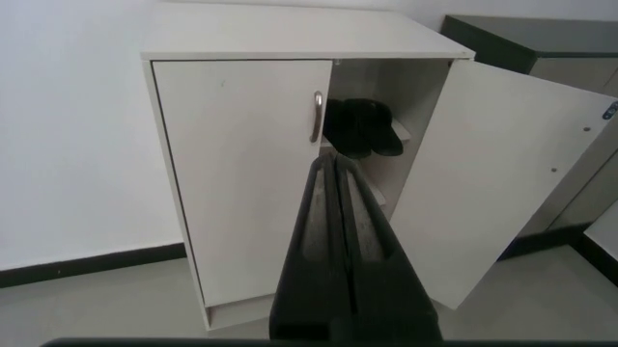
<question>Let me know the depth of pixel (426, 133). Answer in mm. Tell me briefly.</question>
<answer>567 mm, roughly.</answer>
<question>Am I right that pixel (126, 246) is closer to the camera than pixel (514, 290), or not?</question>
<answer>yes</answer>
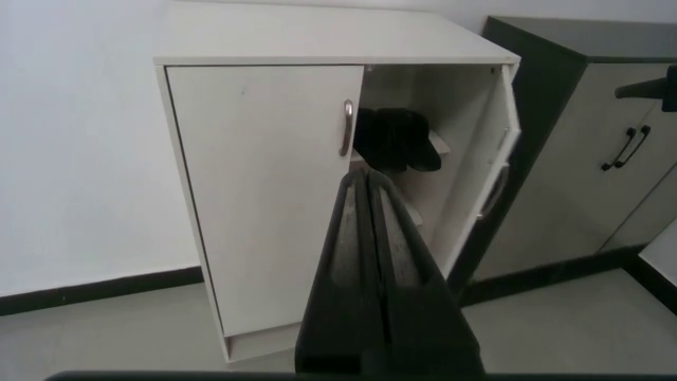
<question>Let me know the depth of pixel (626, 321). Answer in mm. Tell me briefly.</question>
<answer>1031 mm, roughly.</answer>
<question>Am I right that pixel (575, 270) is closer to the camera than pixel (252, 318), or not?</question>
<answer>no</answer>
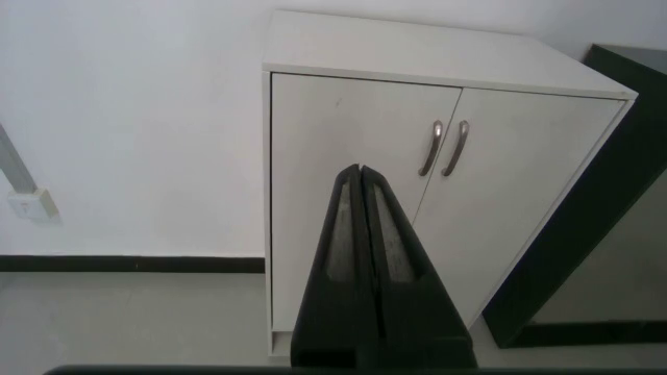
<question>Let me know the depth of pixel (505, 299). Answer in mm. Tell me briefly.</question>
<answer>860 mm, roughly.</answer>
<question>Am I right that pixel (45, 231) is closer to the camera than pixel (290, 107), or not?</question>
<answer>no</answer>
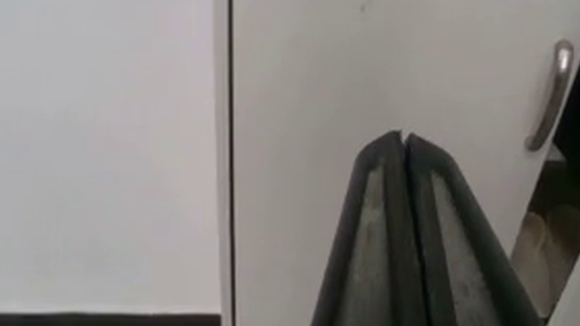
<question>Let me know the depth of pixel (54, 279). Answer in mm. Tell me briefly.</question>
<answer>893 mm, roughly.</answer>
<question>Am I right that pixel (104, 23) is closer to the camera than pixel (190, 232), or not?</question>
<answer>yes</answer>
